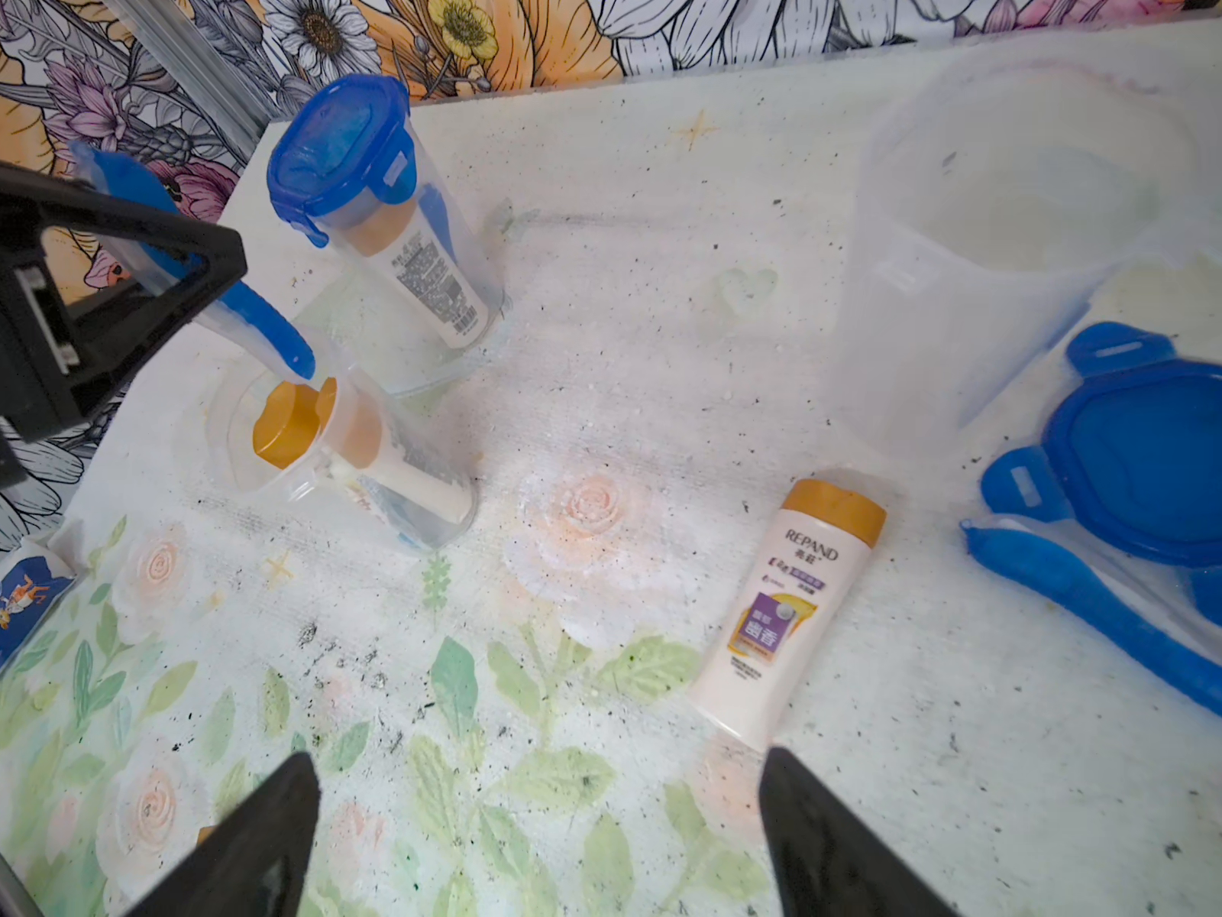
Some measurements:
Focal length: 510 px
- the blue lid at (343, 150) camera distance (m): 0.263
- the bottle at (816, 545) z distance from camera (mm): 238
